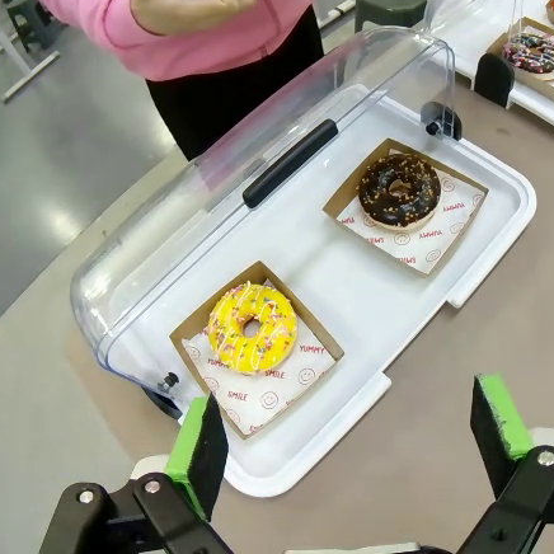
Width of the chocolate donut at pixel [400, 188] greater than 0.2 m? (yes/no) no
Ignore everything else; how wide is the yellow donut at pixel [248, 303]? 0.090 m
